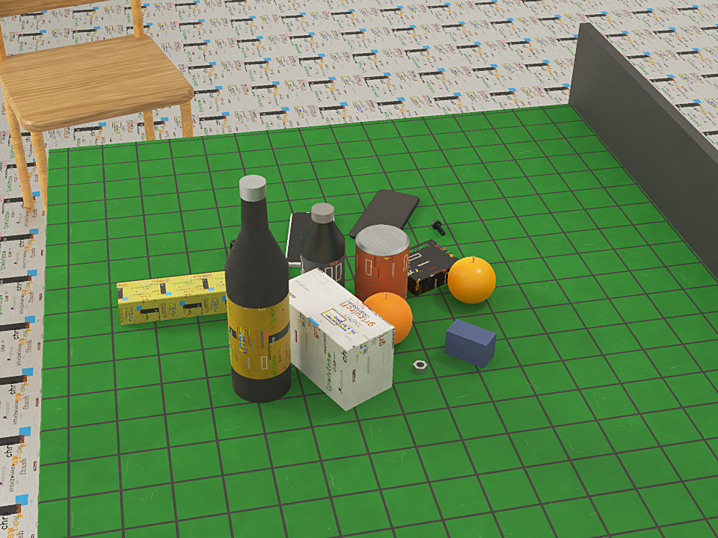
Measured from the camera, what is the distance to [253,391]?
1.333m

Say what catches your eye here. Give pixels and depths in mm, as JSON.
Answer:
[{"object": "block", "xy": [470, 343], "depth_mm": 1395}, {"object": "bottle", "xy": [258, 302], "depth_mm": 1252}]

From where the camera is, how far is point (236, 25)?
4229 mm

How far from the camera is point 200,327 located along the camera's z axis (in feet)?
4.805

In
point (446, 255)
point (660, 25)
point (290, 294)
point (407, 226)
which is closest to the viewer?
point (290, 294)

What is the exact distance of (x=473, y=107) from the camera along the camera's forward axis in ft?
12.075

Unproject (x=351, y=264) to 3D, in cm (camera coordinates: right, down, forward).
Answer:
(-1.2, -0.6, 159.2)

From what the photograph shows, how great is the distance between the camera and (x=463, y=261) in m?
1.498

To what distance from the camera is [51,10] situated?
4313 millimetres

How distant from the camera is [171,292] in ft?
4.806

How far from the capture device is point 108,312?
1488mm

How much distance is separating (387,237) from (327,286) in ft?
0.421

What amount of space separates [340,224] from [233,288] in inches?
17.91

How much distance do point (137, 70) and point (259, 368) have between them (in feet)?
5.580

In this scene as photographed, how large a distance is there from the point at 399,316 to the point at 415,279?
131 millimetres

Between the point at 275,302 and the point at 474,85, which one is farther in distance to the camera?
the point at 474,85

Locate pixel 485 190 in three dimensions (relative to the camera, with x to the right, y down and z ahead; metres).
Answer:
(0.210, -0.130, 1.771)

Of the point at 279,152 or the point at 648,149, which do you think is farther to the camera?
the point at 279,152
